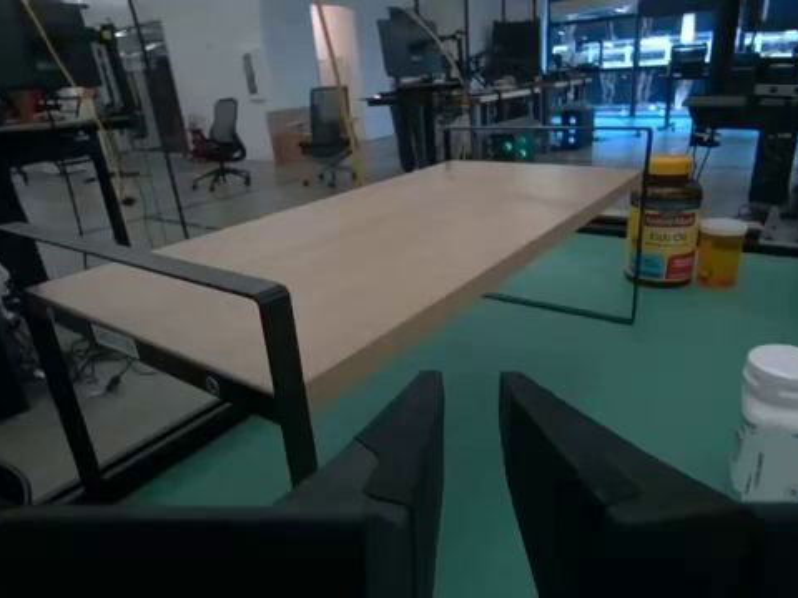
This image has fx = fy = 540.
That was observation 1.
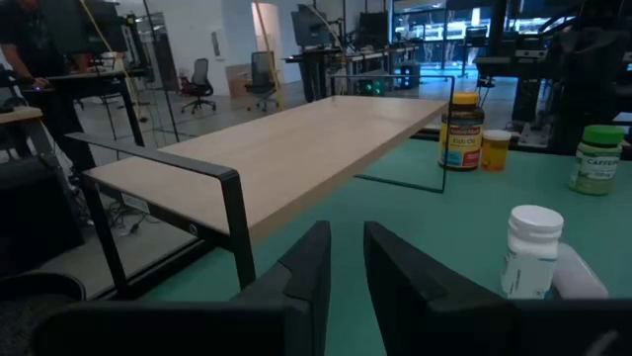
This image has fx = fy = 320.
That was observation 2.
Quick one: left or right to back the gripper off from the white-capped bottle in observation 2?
left
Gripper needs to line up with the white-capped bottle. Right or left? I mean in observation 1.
right
